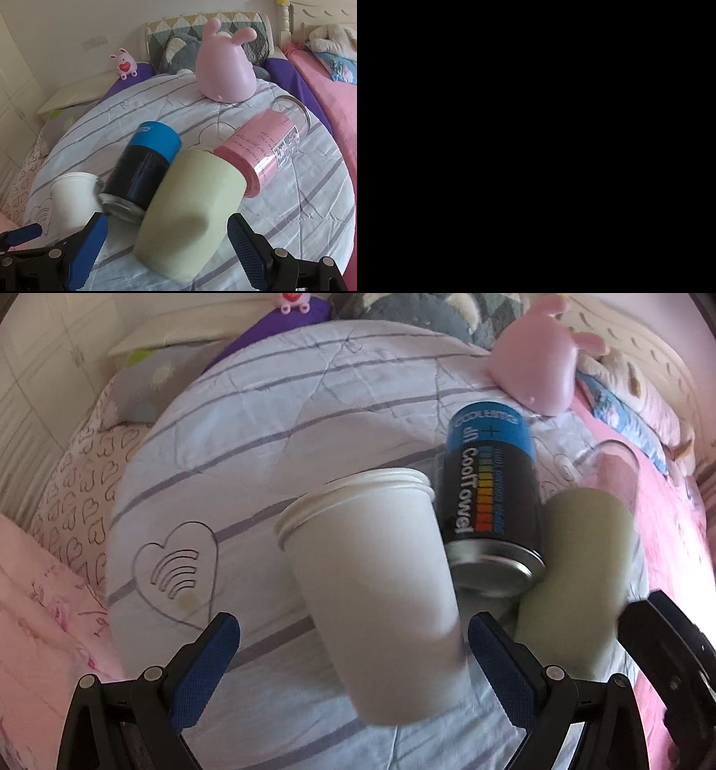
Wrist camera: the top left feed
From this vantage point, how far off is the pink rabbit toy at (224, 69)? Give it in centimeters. ~28.5 cm.
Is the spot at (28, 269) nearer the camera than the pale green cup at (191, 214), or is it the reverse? The spot at (28, 269).
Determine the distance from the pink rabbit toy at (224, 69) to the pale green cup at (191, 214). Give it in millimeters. ~243 mm.
